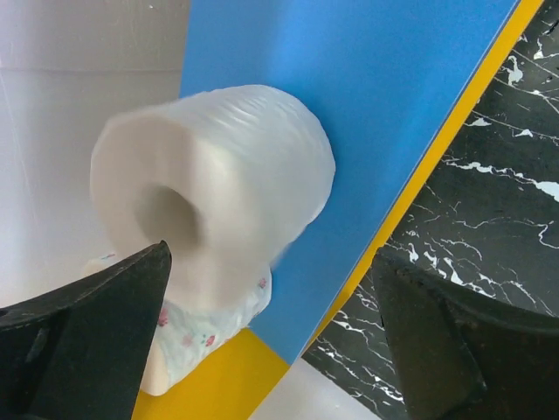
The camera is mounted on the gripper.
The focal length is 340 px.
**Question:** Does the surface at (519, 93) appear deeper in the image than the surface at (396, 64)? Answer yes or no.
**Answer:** yes

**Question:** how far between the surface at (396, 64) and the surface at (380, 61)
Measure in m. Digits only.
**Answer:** 0.009

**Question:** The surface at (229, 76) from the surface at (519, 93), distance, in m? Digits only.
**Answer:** 0.227

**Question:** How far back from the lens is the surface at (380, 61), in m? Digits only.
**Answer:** 0.187

